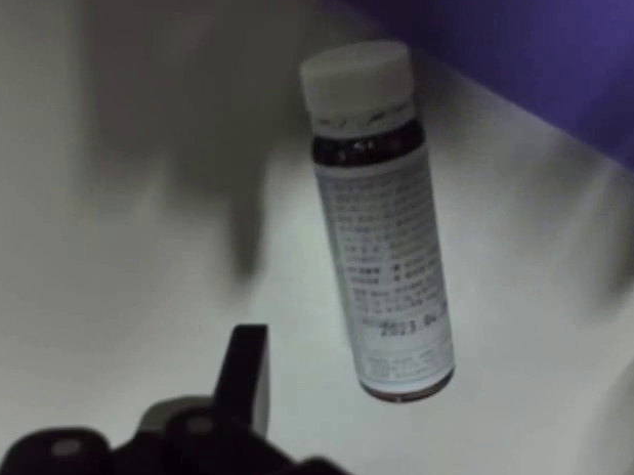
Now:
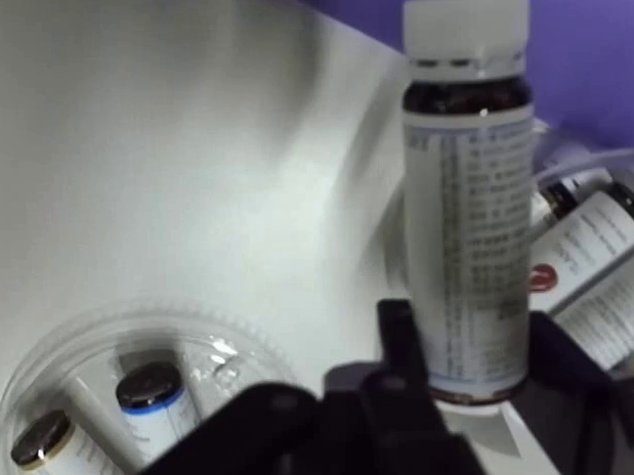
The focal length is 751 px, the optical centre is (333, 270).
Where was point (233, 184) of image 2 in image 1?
[485, 378]
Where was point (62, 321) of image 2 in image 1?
out of view
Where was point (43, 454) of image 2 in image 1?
out of view
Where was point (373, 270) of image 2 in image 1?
out of view
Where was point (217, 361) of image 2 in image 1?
out of view
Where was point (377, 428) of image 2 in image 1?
on the gripper
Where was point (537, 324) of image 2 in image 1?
on the gripper
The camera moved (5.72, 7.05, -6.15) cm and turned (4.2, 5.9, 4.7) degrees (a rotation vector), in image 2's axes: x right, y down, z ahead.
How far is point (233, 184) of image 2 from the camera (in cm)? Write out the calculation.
Match in image 1: (485, 378)
Lens distortion: small
With the camera's turn undone = (485, 378) rotated by (-4.2, -5.9, -4.7) degrees = (418, 423)
Disparity in y = 423 - 184 = 239 px
Pixels from centre = 423 - 270 = 153 px
Depth = (focal length · move down - pixels from centre · move ahead) / disparity = (751 · 7.05 - 153 · (-6.15)) / 239 = (5294.55 - (-940.95)) / 239 = 6235.5 / 239 = 26.1 cm
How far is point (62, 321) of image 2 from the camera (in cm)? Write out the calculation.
Match in image 1: out of view, so can't triangulate
Estimated depth ≈ 27.0 cm
